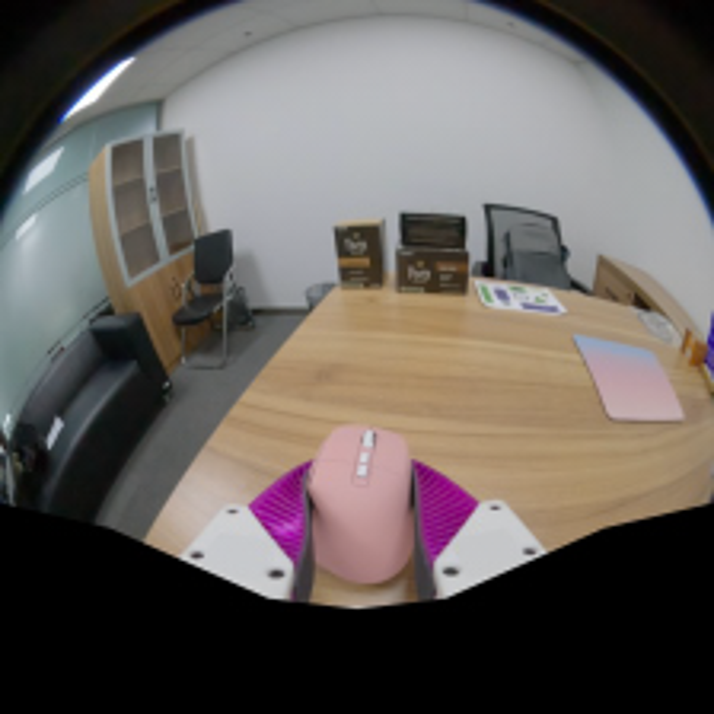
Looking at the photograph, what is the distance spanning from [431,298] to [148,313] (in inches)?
73.45

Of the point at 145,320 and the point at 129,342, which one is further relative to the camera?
the point at 145,320

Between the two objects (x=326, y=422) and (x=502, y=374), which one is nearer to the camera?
(x=326, y=422)

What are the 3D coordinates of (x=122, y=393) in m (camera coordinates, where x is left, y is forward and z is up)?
(1.241, 1.057, -0.198)

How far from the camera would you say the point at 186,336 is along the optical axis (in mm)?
1918

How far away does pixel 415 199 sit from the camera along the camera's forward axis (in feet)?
4.925

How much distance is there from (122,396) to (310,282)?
60.65 inches

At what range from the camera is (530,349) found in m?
0.380

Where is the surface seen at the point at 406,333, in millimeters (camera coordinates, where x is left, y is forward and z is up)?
(-79, 448, 38)

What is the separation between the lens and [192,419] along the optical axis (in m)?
1.354

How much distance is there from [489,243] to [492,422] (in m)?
1.152

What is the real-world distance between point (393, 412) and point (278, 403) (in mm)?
144

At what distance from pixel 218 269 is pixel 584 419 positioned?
6.883 feet

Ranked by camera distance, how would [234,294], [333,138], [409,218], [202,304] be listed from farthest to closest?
[234,294]
[202,304]
[333,138]
[409,218]

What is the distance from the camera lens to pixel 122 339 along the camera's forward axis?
3.667ft

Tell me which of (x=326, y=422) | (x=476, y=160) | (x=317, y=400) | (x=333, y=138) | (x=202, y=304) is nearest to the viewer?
(x=326, y=422)

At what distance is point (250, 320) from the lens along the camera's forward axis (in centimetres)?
215.7

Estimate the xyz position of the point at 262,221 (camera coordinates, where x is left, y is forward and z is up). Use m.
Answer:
(0.711, 1.842, 1.014)

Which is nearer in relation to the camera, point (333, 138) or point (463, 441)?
point (463, 441)

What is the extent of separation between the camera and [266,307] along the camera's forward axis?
2.294m

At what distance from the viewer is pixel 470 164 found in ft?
4.125

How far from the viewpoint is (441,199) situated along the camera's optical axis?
57.30 inches

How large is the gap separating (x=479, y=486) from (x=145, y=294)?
6.763 feet
